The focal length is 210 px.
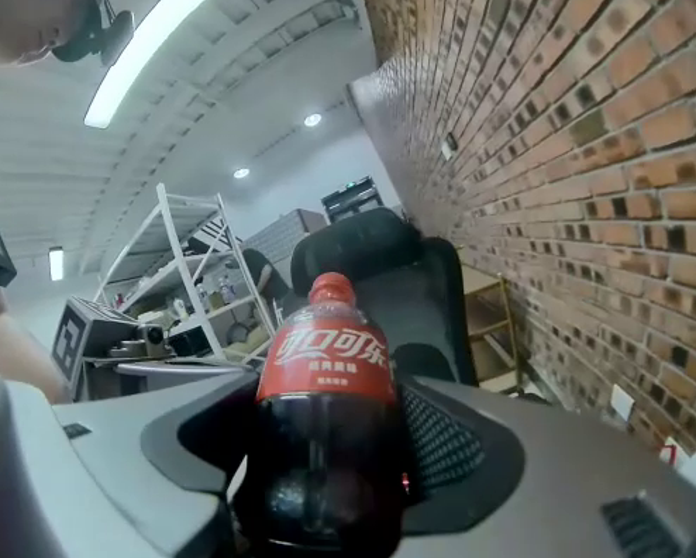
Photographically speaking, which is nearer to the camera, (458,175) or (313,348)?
(313,348)

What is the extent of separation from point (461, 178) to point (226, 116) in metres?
2.082

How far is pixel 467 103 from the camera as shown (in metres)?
0.647

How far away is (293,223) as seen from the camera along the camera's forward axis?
7.946 feet

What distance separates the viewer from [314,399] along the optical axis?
0.081 m

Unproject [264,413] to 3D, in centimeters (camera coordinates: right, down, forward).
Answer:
(-3.8, 6.3, 8.5)

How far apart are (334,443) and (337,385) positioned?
24 millimetres

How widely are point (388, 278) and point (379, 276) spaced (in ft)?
0.073

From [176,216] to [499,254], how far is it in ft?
7.268

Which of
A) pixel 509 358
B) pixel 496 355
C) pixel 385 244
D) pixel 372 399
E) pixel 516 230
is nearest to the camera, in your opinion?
pixel 372 399

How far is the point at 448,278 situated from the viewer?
0.514 metres

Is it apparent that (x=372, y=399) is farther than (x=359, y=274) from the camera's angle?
No

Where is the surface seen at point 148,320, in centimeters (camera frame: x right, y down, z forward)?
(-156.7, 35.5, 125.5)

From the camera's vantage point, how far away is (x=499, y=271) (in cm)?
110.7

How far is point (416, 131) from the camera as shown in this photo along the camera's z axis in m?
1.436

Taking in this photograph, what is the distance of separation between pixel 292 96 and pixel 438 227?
6.524 ft

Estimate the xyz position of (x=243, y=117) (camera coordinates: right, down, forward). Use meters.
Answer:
(-1.000, -1.569, 1.578)

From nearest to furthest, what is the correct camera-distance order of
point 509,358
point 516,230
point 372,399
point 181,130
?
point 372,399
point 516,230
point 509,358
point 181,130

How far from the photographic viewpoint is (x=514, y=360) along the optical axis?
35.26 inches

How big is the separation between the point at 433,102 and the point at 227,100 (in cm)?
167.4

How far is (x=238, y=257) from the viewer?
1647mm

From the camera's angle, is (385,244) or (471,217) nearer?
(385,244)

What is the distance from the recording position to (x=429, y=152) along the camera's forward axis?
1426 millimetres
